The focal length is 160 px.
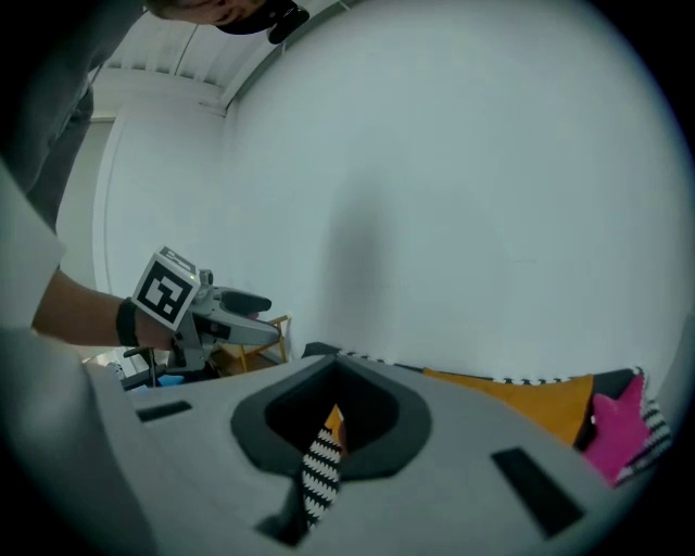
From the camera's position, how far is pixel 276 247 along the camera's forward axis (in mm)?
857

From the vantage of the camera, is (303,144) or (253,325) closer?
(253,325)

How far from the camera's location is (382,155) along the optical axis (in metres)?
0.457

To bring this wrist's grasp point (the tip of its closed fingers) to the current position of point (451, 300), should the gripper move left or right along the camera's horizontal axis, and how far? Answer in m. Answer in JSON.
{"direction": "right", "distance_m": 0.330}

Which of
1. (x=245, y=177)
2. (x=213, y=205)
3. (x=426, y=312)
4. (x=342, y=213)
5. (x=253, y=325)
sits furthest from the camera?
(x=213, y=205)

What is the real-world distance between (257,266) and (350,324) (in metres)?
0.704

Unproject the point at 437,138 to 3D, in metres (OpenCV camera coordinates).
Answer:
(0.279, -0.409, 0.353)

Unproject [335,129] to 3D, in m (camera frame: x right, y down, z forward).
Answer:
(-0.027, -0.595, 0.526)

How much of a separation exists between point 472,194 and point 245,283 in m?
1.337

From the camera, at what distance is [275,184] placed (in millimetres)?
777

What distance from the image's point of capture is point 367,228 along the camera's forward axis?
54.4 centimetres

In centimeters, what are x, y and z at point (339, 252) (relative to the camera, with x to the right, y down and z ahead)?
(-0.9, -10.0, 63.1)

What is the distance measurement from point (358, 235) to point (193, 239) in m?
1.401

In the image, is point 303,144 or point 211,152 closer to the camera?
point 303,144

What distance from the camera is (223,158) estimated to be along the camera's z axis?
3.639ft

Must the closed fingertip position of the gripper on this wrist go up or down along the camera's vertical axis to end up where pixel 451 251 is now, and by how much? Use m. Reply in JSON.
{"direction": "up", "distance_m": 0.128}

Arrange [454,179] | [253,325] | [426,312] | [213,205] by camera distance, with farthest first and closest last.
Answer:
[213,205]
[426,312]
[454,179]
[253,325]

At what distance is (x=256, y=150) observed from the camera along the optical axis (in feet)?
2.725

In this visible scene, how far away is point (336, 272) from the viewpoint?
2.164 feet

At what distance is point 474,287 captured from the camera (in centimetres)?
38.8

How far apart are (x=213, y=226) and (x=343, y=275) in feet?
4.398

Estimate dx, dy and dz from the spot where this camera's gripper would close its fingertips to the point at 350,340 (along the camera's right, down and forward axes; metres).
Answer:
(0.044, 0.215, 0.575)

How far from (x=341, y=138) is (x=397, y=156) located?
0.831ft

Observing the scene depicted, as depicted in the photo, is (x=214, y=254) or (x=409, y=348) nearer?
(x=409, y=348)

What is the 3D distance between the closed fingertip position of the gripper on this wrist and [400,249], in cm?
45.5

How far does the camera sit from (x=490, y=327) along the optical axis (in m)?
0.371

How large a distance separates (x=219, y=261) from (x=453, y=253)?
67.02 inches
